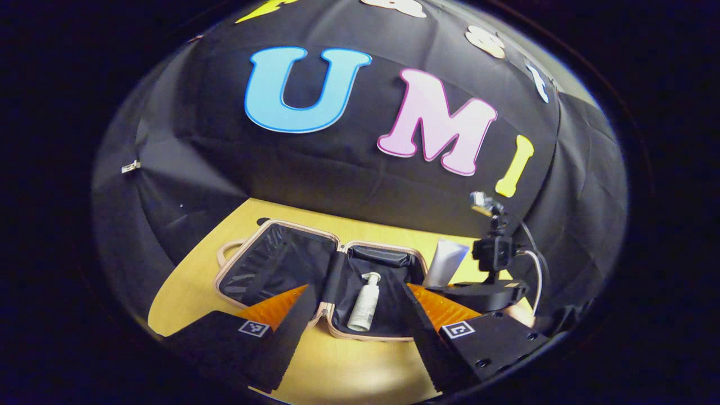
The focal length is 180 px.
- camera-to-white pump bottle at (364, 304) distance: 12.6 inches.
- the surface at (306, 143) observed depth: 18.2 inches.
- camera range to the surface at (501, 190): 22.5 inches.
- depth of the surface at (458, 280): 19.0 inches.
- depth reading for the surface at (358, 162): 20.2 inches.
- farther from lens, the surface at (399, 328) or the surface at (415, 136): The surface at (415, 136).
